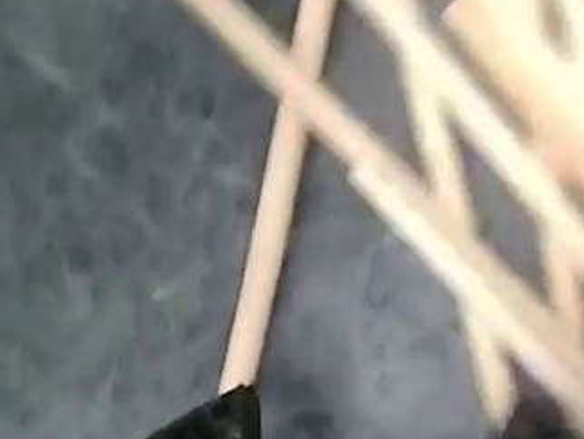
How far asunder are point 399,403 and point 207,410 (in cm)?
4.4

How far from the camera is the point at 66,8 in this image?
13.9 centimetres

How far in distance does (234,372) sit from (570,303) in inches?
2.42

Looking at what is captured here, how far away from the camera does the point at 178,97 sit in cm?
14.1

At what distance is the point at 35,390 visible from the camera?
0.141m

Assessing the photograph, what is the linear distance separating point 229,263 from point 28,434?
4.6 cm

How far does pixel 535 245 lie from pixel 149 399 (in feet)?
0.245

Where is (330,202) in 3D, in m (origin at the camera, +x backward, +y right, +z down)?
(-0.145, 0.007, -0.003)

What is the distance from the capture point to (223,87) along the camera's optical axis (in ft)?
0.466

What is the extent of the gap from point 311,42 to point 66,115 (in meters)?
0.043

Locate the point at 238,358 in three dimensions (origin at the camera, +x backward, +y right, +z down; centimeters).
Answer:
(-14.2, -0.9, 2.4)

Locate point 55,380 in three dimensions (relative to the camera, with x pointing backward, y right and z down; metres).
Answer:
(-0.141, -0.041, 0.028)

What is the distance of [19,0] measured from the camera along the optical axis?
13.8 cm

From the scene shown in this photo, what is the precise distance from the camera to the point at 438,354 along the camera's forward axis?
0.149 metres

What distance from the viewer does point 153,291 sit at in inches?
5.63

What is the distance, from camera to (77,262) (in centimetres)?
14.1

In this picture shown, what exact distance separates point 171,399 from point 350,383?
0.106 feet

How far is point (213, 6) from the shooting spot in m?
0.140
